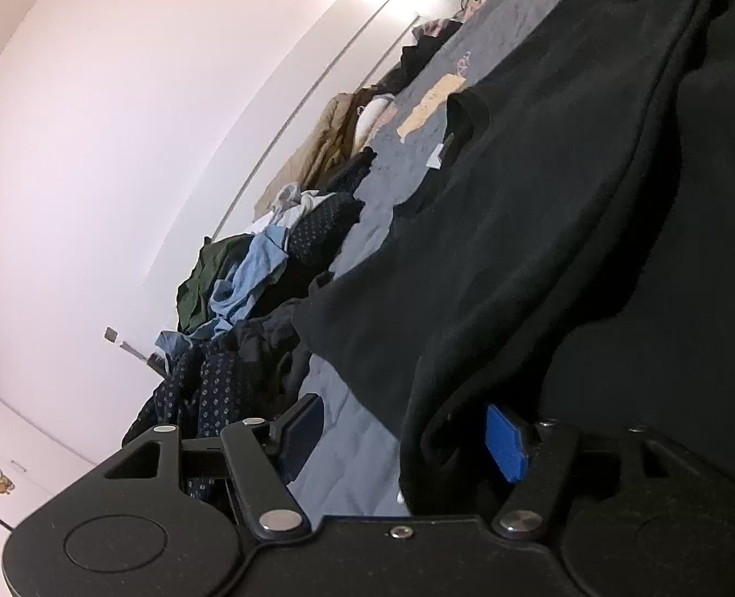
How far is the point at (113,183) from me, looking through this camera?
1.60 m

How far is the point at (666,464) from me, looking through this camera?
0.07 m

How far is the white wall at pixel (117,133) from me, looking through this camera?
1.55 m

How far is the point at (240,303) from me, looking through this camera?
0.73 m

